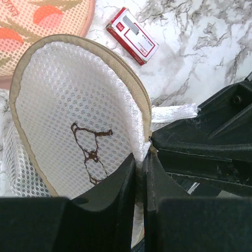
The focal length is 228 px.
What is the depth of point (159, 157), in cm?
15.2
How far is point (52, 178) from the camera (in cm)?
20.1
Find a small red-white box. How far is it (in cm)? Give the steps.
Pixel: (132, 35)
Endpoints: (114, 16), (152, 56)
Size in pixels = √((152 - 114)² + (56 - 16)²) = 55 px
Physical size ≈ 7.1 cm
Depth = focal length × physical size / size in pixels = 228 × 7.1 / 55 = 29.4 cm
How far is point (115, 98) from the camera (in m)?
0.135
